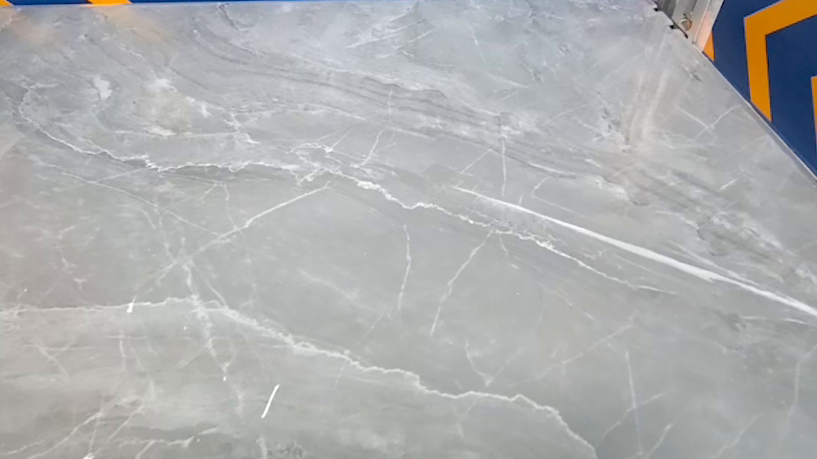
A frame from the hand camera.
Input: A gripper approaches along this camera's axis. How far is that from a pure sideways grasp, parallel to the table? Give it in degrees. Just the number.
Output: 46
